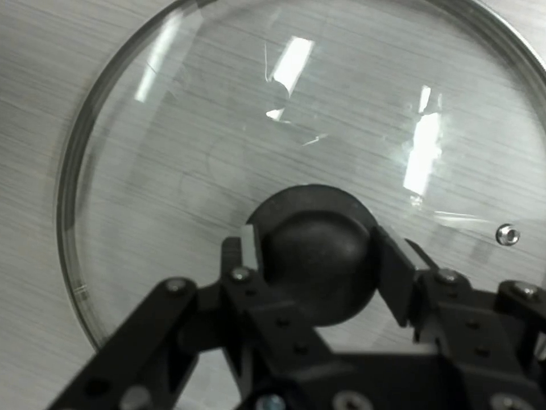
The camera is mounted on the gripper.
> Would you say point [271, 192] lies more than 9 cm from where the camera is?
Yep
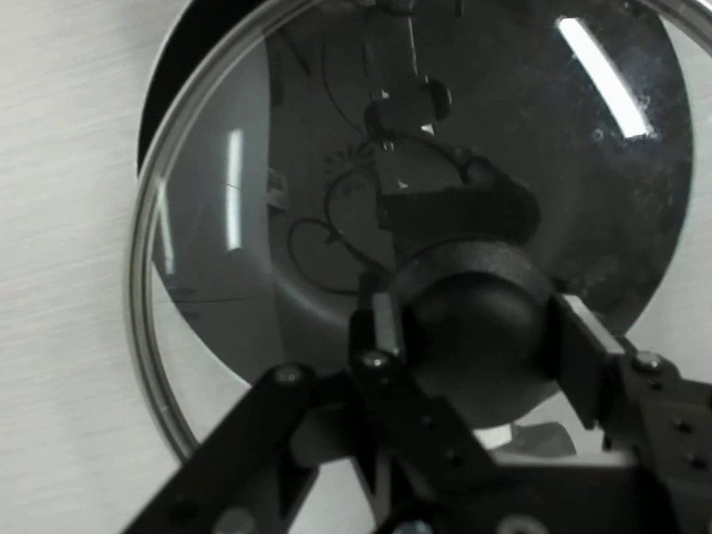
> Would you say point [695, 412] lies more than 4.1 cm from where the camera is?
Yep
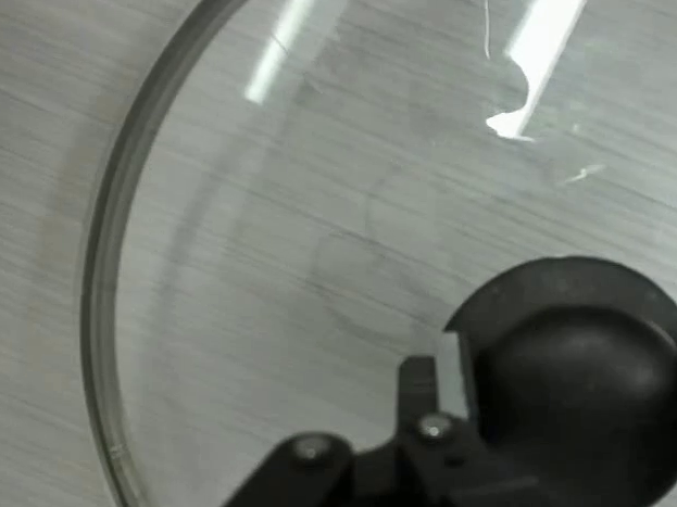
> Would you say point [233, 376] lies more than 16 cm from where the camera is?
Yep
